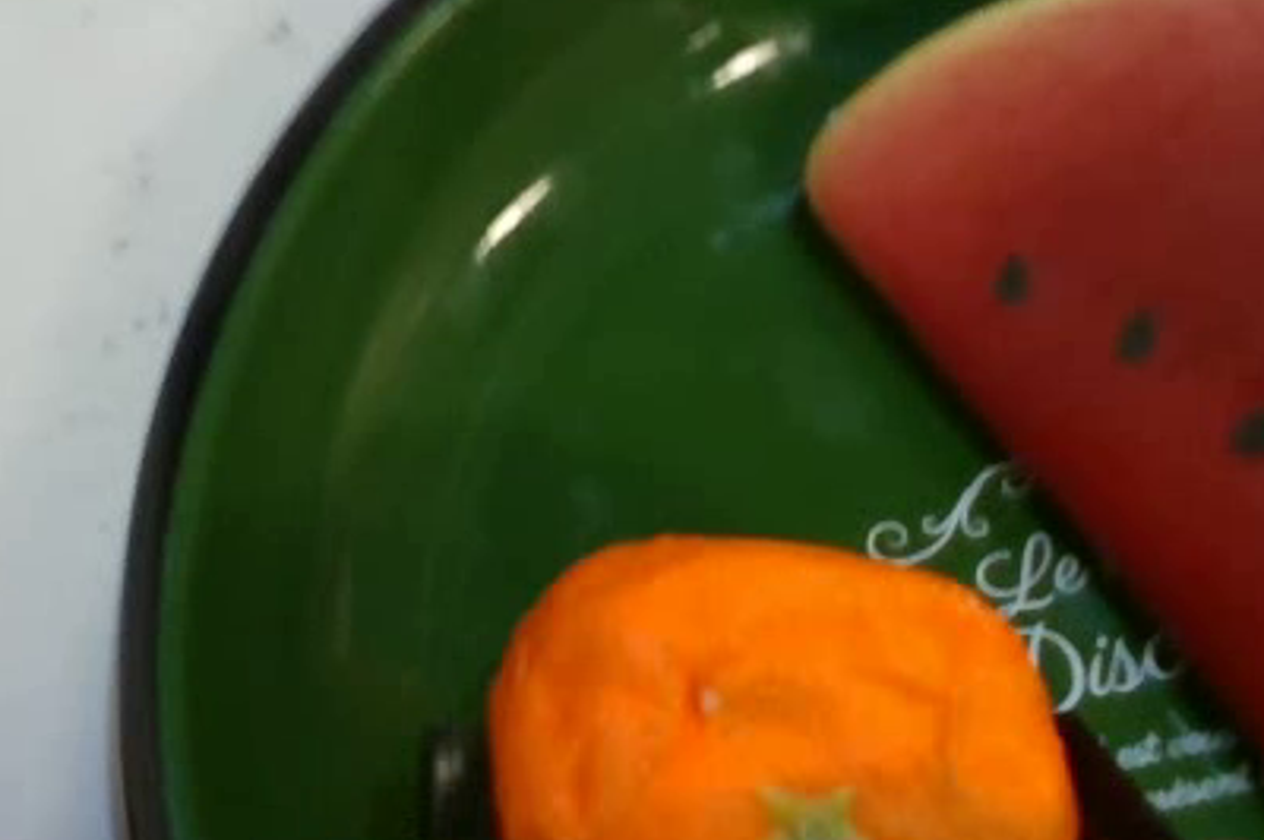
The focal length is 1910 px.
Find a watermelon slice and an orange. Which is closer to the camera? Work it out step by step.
Watermelon slice: at (1120, 191), depth ≈ 21.6 cm
Orange: at (785, 797), depth ≈ 17.4 cm
Depths: 17.4 < 21.6
Answer: orange
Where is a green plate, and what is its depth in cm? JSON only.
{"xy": [522, 317], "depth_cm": 24.0}
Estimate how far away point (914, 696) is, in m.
0.178
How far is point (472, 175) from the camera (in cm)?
23.7
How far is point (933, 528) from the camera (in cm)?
23.4
